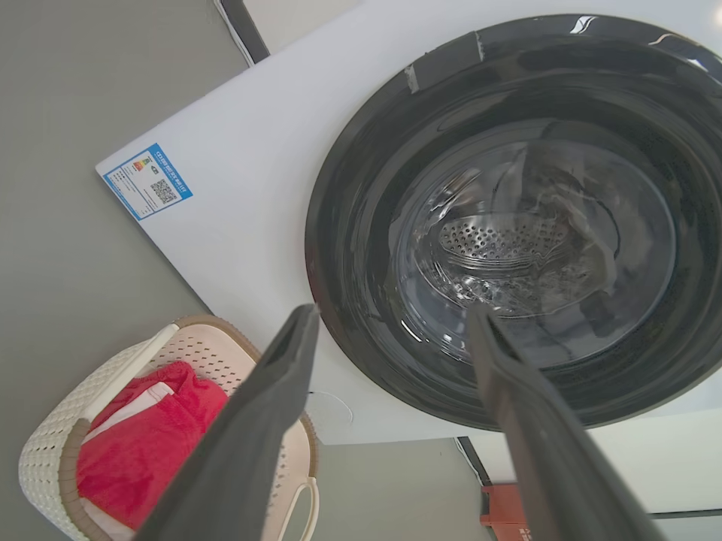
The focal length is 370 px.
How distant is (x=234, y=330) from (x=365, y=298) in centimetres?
16.2

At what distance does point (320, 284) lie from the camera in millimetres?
448

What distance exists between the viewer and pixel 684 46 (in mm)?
238

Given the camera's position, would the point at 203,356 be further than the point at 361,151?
Yes

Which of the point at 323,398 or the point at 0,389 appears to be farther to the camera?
the point at 323,398

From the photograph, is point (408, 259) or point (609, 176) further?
point (408, 259)

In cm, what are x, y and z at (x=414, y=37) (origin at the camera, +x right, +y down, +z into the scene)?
(4.4, -19.6, 29.9)

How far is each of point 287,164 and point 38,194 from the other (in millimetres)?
293

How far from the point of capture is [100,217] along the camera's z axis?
1.614 feet

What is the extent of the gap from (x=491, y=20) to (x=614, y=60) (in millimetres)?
101

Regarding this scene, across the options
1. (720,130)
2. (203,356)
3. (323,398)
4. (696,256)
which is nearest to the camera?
(720,130)

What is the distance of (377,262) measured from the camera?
43.4cm

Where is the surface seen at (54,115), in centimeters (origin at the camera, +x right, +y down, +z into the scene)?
(-38.3, -19.5, 47.5)

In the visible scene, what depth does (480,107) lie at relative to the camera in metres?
0.310

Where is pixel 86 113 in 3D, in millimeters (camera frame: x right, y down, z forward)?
(-369, -212, 511)

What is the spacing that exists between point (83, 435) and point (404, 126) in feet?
1.215

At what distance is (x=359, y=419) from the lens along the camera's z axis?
65.8cm

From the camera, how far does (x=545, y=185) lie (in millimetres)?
368

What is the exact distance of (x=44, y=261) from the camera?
42.7 cm

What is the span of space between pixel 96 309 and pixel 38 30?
0.375 meters

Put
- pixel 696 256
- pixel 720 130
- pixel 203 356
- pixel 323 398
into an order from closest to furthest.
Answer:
pixel 720 130 → pixel 696 256 → pixel 203 356 → pixel 323 398

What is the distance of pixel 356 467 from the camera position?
2.755ft

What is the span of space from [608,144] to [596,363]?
10.89 inches
